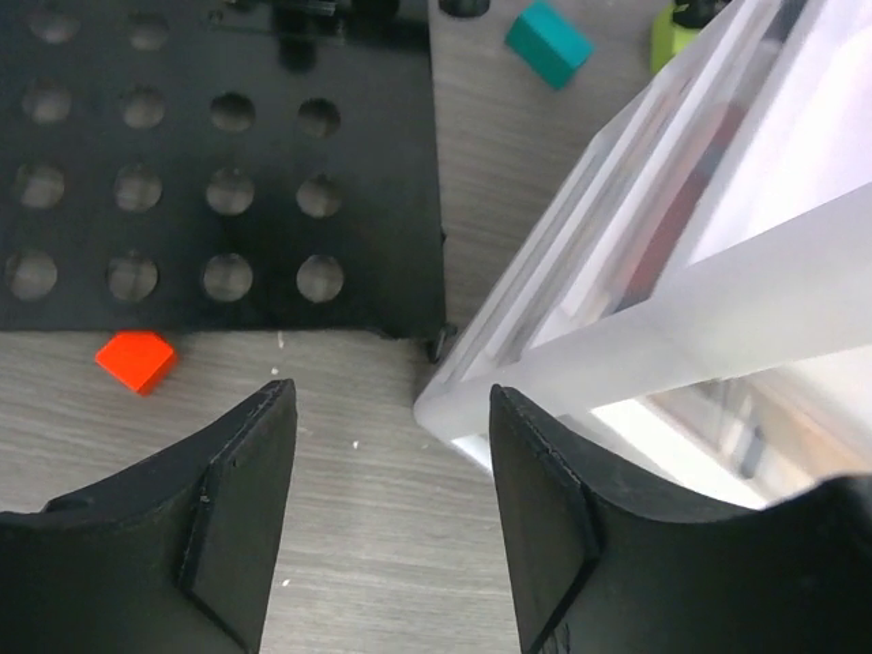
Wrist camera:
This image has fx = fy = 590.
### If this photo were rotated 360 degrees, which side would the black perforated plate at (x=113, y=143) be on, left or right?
left

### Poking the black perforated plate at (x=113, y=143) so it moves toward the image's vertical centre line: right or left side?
left

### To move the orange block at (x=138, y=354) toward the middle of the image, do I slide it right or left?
right

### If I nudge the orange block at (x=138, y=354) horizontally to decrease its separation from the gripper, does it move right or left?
right

